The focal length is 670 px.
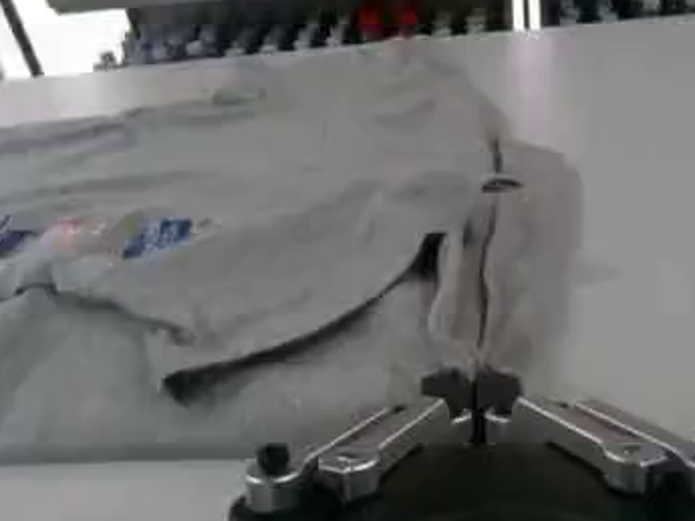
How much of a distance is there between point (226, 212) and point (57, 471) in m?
0.157

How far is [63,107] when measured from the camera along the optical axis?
594 millimetres

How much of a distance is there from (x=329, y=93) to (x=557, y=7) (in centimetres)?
99.5

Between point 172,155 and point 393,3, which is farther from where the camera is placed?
point 393,3

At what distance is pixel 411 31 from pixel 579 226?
3.559 ft

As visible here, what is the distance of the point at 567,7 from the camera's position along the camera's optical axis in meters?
1.282

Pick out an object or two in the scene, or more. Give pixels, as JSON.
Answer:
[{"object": "shirt", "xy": [208, 256]}]

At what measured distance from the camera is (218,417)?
252mm

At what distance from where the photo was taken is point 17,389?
27.8 cm

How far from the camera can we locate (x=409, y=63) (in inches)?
20.02

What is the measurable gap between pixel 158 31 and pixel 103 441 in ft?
5.033

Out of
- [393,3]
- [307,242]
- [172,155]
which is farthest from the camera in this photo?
[393,3]

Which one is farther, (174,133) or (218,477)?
(174,133)

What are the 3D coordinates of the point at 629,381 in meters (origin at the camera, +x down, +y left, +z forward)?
(0.044, -0.102, 0.231)

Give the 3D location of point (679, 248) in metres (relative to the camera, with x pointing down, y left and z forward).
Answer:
(-0.005, -0.152, 0.287)

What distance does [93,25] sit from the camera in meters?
2.100

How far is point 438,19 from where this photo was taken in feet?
4.457

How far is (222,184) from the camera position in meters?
0.403
